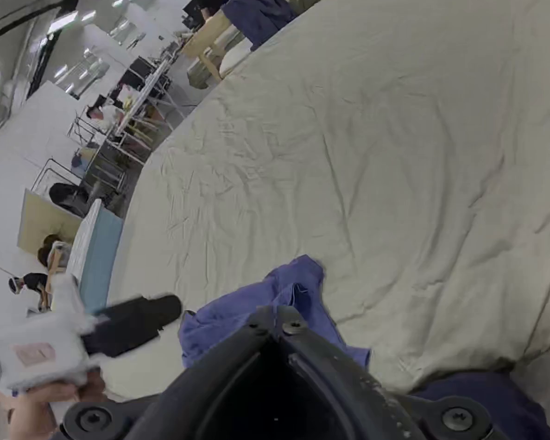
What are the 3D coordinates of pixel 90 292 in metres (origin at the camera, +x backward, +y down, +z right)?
(-0.852, 0.302, -0.724)

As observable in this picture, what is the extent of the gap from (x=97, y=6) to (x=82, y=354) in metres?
9.54

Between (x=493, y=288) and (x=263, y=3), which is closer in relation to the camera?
(x=493, y=288)

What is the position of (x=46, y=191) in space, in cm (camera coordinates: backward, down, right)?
(-324.5, -36.1, -377.2)

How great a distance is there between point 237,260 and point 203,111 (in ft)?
2.54

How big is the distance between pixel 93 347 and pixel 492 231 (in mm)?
418

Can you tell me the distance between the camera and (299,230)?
413 mm

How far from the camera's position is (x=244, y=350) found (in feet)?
0.26

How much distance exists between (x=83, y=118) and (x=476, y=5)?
6154 mm

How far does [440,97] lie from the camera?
0.32 metres

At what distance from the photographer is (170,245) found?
0.69 m

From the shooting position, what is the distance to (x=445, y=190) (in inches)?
10.81

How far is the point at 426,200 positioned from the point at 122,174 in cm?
525.2

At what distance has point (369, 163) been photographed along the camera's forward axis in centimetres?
37.0

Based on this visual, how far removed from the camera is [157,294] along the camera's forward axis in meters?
0.64

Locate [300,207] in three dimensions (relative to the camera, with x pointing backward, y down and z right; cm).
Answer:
(-43.0, -2.0, 4.1)

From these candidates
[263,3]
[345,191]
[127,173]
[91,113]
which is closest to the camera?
[345,191]

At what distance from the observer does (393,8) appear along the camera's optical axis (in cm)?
47.3

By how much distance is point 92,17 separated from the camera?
5.11m

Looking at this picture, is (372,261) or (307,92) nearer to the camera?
(372,261)

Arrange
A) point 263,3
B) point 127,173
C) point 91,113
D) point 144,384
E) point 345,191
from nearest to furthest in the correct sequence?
point 345,191
point 144,384
point 263,3
point 91,113
point 127,173

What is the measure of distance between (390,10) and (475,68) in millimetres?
354

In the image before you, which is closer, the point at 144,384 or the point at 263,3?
the point at 144,384
